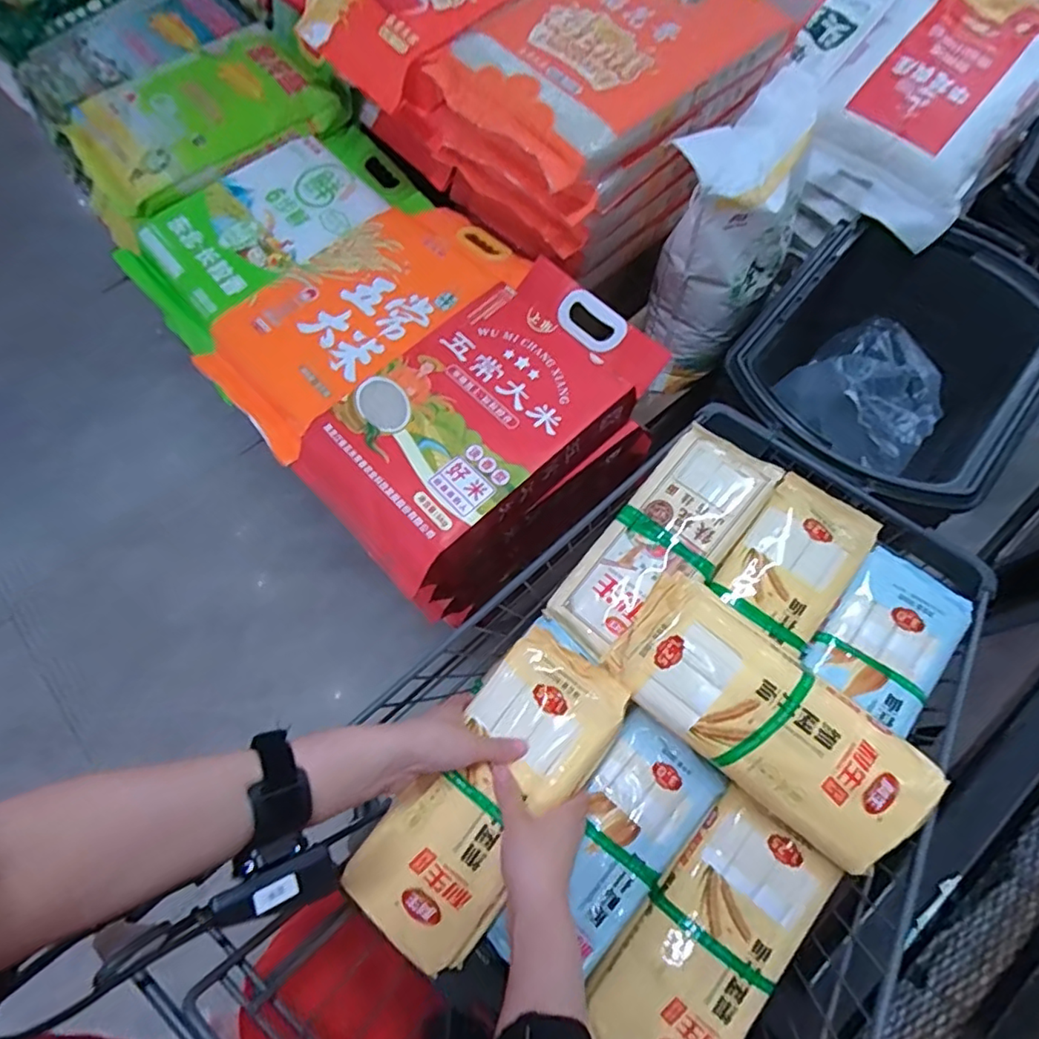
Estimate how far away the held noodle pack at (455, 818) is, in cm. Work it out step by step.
Edges: (593, 662), (385, 938)
True size ≈ 29.5 cm
Size in pixels = sqrt((593 - 385)^2 + (938 - 662)^2) = 346 px
Focal length ≈ 590 px
Depth = focal length * true size / size in pixels = 590 * 29.5 / 346 = 50.3 cm
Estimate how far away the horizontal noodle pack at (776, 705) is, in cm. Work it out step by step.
Edges: (632, 619), (912, 835)
True size ≈ 29.7 cm
Size in pixels = sqrt((912 - 632)^2 + (835 - 619)^2) = 354 px
Depth = focal length * true size / size in pixels = 590 * 29.7 / 354 = 49.5 cm
